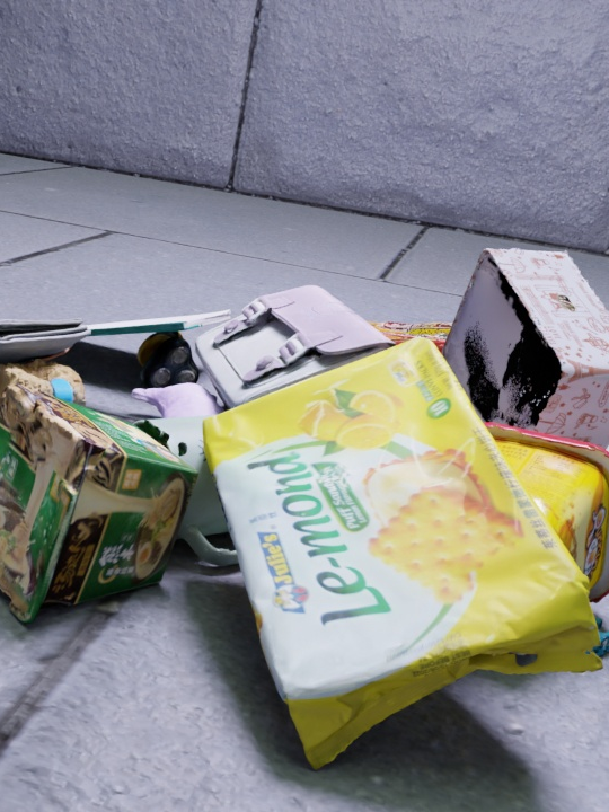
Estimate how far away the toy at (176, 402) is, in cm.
91.5
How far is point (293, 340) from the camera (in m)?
0.86
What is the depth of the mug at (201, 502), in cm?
71.5
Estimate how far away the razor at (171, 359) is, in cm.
108.6
